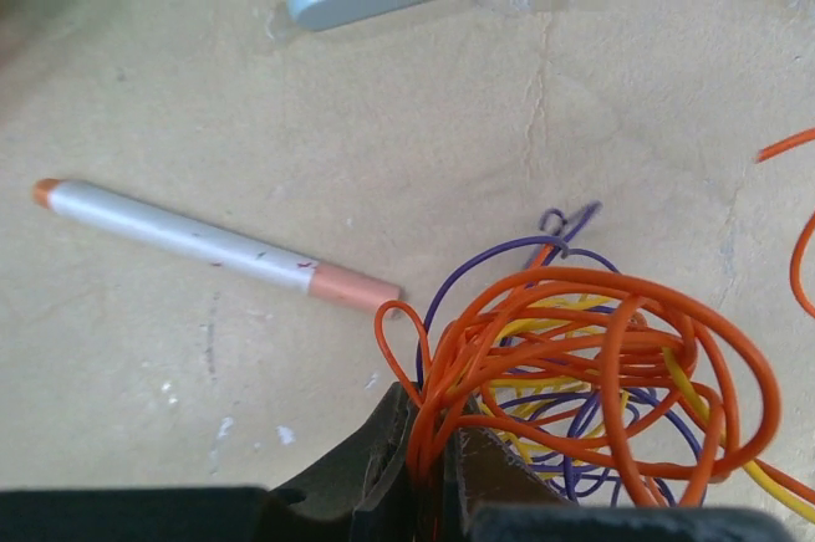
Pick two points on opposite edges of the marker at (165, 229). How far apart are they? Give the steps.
Physical size ≈ 12.1 cm
Edge pixels: (35, 186), (383, 302)
Apparent size = √((383 - 35)² + (302 - 186)²) = 367 px
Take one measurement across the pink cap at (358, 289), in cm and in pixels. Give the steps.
Physical size ≈ 2.9 cm
Edge pixels: (312, 277), (391, 299)
Apparent size = √((391 - 312)² + (299 - 277)²) = 82 px
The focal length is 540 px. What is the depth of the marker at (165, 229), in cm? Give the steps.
Depth = focal length × physical size / apparent size = 540 × 12.1 / 367 = 17.8 cm
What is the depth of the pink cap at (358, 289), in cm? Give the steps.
Depth = focal length × physical size / apparent size = 540 × 2.9 / 82 = 19.1 cm
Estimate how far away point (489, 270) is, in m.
0.204
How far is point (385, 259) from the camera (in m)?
0.199
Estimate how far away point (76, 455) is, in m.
0.186
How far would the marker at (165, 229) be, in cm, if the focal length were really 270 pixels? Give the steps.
Depth = focal length × physical size / apparent size = 270 × 12.1 / 367 = 8.9 cm
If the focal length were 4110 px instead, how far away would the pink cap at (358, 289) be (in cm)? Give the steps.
Depth = focal length × physical size / apparent size = 4110 × 2.9 / 82 = 145.4 cm
